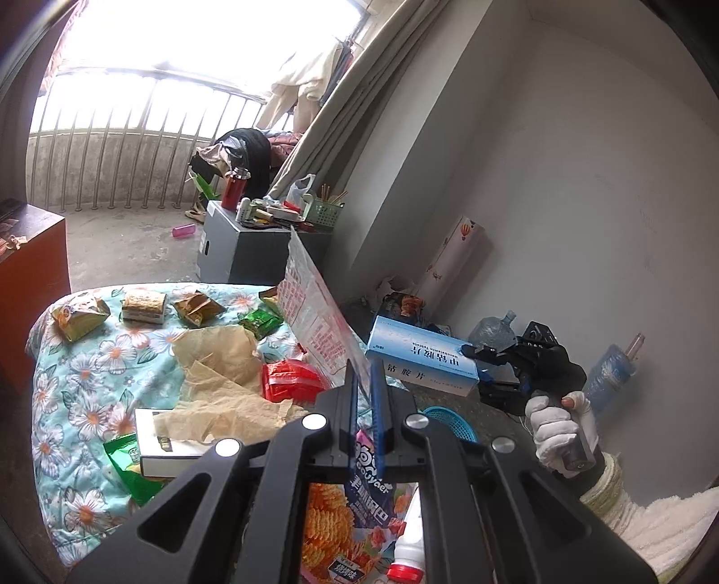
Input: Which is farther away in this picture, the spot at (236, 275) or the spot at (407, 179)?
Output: The spot at (407, 179).
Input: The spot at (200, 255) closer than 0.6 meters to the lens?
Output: No.
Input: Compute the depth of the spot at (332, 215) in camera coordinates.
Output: 1.39 meters.
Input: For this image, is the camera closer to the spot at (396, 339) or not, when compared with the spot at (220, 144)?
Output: Yes.
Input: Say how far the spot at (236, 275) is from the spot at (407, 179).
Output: 0.98 meters.
